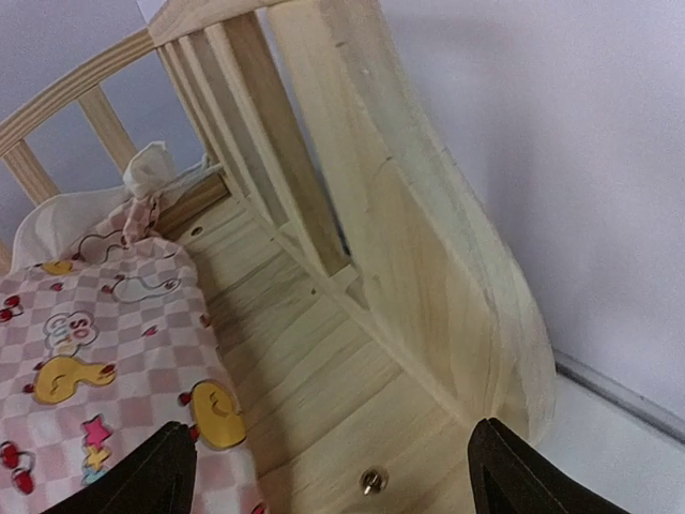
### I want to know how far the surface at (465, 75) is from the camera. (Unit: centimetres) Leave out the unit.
18.6

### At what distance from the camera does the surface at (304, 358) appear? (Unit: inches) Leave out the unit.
8.7

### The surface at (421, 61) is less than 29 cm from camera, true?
yes

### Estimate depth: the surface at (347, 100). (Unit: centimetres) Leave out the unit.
8.7

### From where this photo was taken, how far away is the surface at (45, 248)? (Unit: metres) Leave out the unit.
0.255

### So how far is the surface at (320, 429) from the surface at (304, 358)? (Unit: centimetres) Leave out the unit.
4.9

